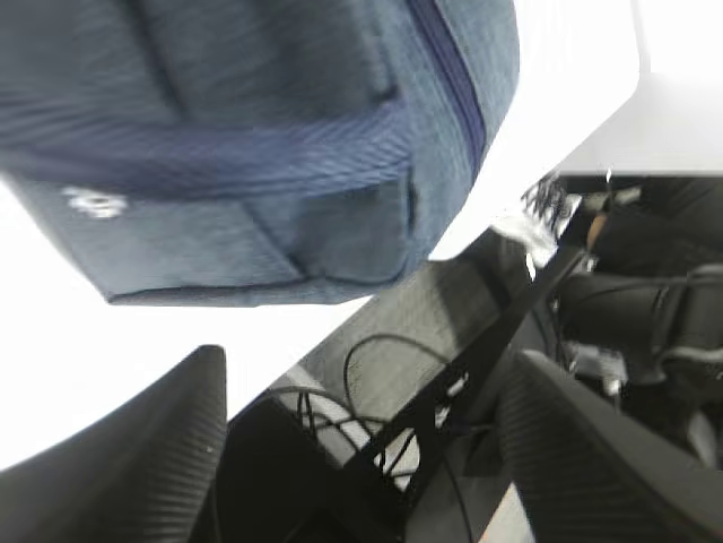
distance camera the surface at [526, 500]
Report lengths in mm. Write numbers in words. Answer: ninety-eight millimetres
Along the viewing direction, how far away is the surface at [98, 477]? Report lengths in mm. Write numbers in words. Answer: sixty-eight millimetres
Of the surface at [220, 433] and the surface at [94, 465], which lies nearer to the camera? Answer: the surface at [94, 465]
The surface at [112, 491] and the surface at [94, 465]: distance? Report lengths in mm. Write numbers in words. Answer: eight millimetres
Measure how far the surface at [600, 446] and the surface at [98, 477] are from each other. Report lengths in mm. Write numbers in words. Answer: sixty-eight millimetres
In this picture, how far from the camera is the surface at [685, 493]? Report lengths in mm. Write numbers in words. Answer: sixty-eight millimetres
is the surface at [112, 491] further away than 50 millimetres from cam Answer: yes
